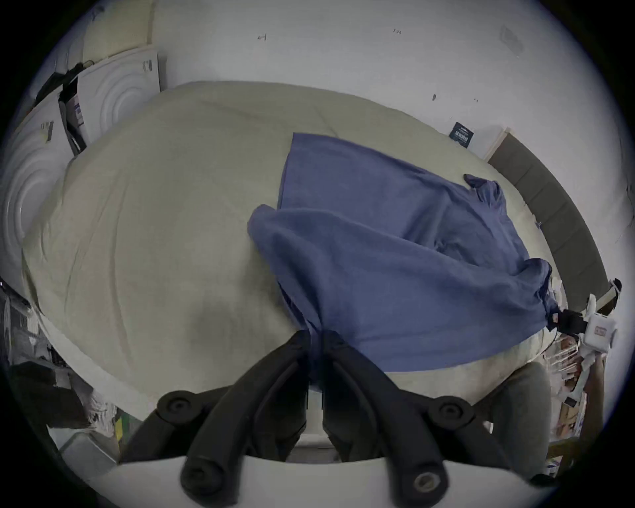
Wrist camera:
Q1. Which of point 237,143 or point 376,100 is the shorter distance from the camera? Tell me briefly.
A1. Point 237,143, I think.

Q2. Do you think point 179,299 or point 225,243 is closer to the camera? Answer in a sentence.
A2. The closer one is point 179,299.

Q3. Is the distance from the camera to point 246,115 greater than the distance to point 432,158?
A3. no

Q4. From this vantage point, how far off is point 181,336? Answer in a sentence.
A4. The camera is 117 mm from point 181,336.

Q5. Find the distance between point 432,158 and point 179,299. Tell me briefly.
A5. Looks like 591 mm.

